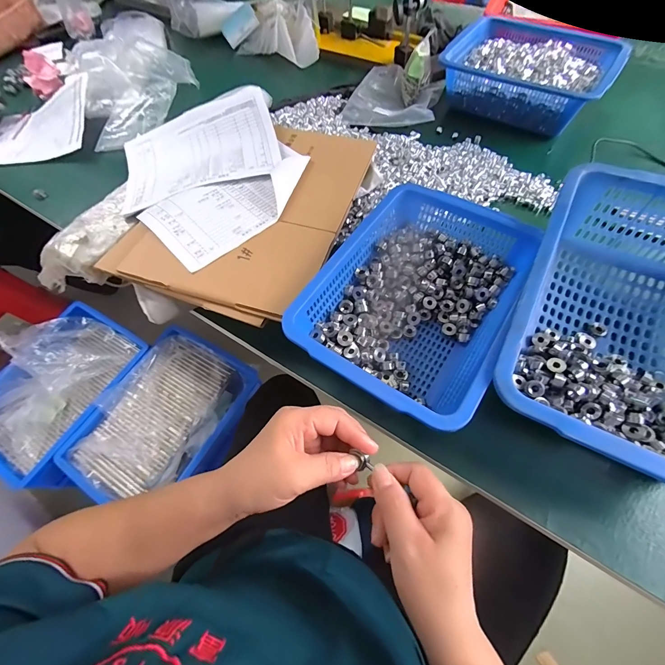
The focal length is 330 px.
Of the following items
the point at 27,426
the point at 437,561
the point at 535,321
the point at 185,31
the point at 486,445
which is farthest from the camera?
the point at 185,31

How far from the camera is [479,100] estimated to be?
67.1 cm

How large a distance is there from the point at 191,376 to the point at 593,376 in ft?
2.55

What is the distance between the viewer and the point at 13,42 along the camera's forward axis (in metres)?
0.91

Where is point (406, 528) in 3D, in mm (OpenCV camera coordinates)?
(53, 140, 232)

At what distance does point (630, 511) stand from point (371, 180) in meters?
0.57

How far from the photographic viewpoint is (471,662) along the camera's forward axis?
20.9 cm

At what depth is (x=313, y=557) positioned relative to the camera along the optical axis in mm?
396

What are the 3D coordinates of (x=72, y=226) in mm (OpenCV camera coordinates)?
(-446, -182, 559)

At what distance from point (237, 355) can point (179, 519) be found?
0.66m

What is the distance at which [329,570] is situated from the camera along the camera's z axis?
378mm

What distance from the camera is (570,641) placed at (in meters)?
1.02

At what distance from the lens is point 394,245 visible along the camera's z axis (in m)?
0.47

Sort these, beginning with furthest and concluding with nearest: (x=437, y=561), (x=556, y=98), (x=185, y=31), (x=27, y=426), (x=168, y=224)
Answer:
1. (x=185, y=31)
2. (x=27, y=426)
3. (x=556, y=98)
4. (x=168, y=224)
5. (x=437, y=561)

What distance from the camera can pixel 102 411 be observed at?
785 mm

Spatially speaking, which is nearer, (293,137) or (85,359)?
(293,137)

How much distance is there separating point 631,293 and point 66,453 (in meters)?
1.13

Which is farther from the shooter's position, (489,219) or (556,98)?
(556,98)

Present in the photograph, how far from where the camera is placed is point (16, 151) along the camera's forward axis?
2.416 ft

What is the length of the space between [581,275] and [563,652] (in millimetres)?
1272

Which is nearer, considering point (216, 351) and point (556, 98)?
point (556, 98)

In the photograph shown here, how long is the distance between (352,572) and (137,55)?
1.10 metres

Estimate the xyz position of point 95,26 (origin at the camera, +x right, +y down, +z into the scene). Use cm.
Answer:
(-68.0, -87.8, 93.4)
